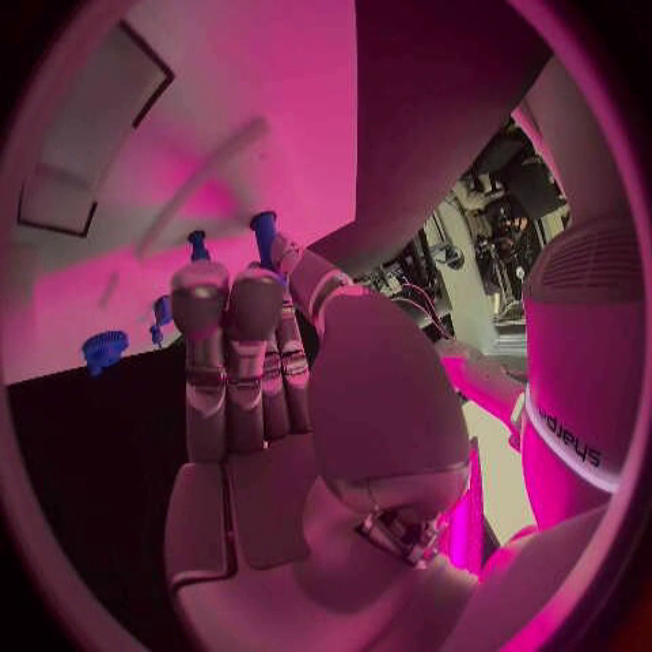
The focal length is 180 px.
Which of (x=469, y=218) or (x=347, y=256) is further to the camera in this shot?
(x=469, y=218)

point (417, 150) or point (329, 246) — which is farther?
point (329, 246)

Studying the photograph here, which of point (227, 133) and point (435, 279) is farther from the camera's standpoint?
point (435, 279)

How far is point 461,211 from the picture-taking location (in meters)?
2.209

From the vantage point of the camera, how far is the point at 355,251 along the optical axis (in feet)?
1.186

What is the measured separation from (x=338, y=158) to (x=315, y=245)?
129mm

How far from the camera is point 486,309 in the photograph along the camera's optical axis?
226.1cm

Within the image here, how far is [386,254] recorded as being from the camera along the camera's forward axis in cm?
52.2

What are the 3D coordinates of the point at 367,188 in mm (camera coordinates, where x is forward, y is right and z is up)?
(167, 47, 113)

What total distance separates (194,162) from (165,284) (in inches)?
4.19

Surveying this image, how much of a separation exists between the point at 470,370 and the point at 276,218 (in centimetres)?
53.7

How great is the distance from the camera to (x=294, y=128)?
78 millimetres

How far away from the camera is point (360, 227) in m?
0.258

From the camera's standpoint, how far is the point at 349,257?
0.378 meters

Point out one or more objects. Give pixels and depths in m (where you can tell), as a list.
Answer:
- board (272, 95)
- blue peg (261, 235): 0.120 m

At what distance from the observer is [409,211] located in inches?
10.71

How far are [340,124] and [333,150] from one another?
0.73 inches

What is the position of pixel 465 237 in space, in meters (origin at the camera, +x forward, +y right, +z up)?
(2.211, 2.196, 1.081)
